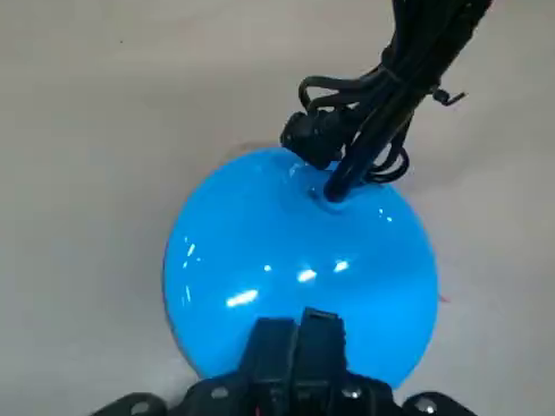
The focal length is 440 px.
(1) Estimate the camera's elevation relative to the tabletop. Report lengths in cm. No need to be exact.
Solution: It's 21 centimeters up.
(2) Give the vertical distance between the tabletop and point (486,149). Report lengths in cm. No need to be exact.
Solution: Its height is 0 centimeters.
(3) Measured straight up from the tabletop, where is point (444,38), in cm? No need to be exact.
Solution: Its height is 13 centimeters.
